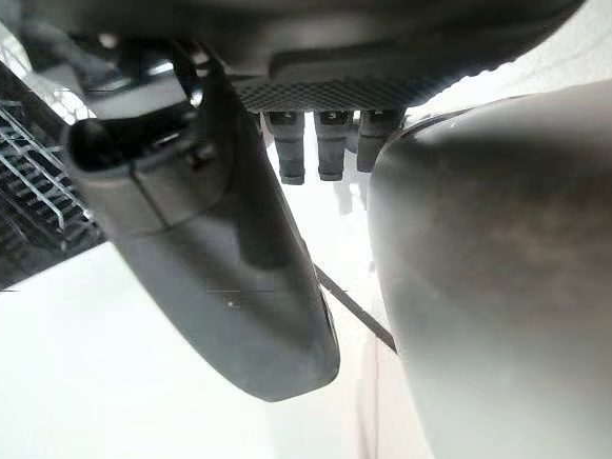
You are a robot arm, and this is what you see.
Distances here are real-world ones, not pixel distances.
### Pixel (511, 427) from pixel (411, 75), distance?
Around 67 mm.

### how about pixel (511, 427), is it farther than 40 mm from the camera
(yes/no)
Yes.

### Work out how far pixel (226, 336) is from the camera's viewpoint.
Around 69 mm.

